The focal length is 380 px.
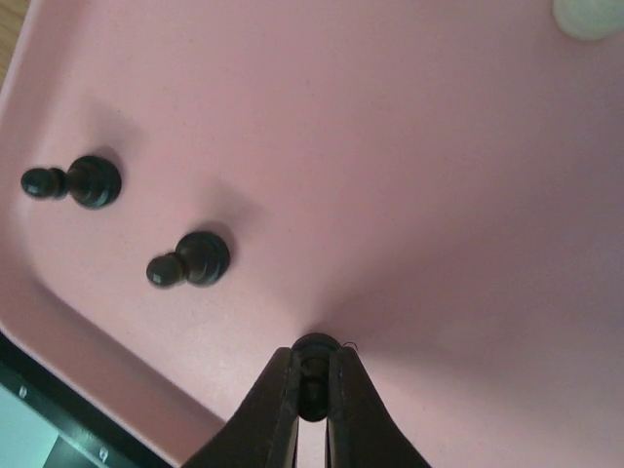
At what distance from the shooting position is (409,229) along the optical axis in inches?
3.74

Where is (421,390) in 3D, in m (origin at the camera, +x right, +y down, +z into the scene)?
(0.029, 0.042, 0.101)

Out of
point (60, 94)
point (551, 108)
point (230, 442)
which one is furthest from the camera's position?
point (60, 94)

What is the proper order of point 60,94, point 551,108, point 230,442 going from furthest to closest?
point 60,94
point 551,108
point 230,442

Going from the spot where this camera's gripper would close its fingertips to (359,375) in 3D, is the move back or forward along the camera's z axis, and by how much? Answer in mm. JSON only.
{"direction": "back", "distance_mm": 20}

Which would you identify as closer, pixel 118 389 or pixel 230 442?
pixel 230 442

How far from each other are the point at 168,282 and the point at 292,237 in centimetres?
3.3

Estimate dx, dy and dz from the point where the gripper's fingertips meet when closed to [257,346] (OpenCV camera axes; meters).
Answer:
(-0.017, -0.001, 0.014)

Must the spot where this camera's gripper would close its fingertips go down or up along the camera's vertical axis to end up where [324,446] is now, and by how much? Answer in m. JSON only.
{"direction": "down", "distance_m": 0.028}

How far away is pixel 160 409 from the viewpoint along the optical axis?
115 millimetres

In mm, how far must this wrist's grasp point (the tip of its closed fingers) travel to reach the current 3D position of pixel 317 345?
6

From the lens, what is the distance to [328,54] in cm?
9.3

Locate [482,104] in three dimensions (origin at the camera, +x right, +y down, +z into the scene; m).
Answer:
(0.039, -0.030, 0.087)

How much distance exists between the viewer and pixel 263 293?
107mm

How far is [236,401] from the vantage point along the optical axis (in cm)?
11.4

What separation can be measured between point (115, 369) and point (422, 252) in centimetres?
9.9

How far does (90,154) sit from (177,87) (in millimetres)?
35

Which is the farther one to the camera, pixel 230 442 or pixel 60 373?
pixel 60 373

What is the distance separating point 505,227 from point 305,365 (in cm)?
5.8

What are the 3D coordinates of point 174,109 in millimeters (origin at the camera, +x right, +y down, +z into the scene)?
(-38, -34, 104)

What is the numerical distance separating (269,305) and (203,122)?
53 millimetres

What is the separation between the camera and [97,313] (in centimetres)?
12.1

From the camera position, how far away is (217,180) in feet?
0.343

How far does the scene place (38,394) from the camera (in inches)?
4.48

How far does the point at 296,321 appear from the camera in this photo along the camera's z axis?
0.106 metres

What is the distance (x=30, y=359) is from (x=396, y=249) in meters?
0.114
